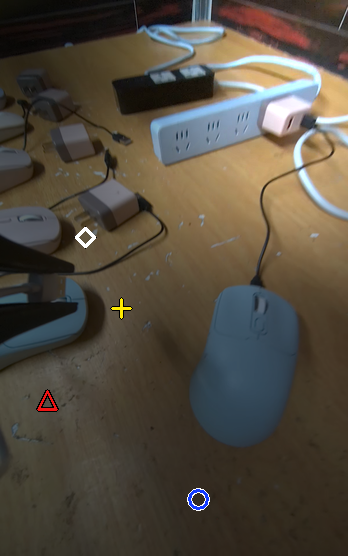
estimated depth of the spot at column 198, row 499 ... 11.8 cm
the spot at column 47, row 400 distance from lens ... 14.4 cm
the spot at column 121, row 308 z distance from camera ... 17.4 cm
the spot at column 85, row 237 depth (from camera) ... 21.3 cm
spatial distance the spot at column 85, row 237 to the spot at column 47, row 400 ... 15.2 cm
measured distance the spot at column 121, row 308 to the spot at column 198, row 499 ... 13.5 cm
